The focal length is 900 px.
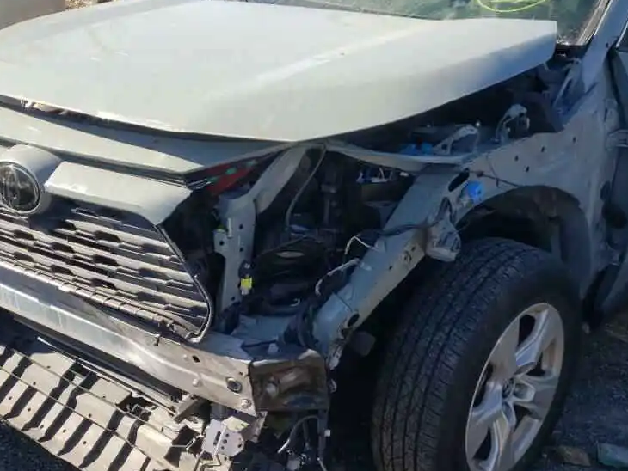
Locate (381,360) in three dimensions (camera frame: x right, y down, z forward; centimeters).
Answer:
(19, 34, 246)

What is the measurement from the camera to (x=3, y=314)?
2937 millimetres

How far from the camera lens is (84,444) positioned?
2574 mm

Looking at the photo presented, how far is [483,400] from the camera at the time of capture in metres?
2.58

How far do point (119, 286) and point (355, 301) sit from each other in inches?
23.7

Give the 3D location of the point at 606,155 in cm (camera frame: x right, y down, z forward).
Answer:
(99, -27, 299)

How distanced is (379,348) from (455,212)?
1.50ft

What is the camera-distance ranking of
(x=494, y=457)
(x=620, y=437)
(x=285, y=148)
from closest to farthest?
(x=285, y=148) → (x=494, y=457) → (x=620, y=437)

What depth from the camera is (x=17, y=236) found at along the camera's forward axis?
8.17 ft

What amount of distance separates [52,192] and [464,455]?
51.8 inches

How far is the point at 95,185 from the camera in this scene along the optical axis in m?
2.22

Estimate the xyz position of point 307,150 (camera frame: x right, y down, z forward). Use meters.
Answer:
(-0.02, -0.22, 2.34)

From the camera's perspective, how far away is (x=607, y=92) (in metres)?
2.94

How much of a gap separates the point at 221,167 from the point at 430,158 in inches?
21.5

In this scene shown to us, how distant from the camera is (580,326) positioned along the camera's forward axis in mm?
2911

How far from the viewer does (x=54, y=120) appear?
2440mm

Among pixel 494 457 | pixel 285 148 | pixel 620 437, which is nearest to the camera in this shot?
pixel 285 148

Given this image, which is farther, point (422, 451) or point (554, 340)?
point (554, 340)

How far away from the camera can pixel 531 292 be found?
2.57 meters

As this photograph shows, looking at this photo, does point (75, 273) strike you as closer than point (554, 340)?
Yes

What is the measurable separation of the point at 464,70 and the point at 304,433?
106 centimetres

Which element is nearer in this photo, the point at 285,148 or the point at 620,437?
the point at 285,148

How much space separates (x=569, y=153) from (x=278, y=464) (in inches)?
52.2
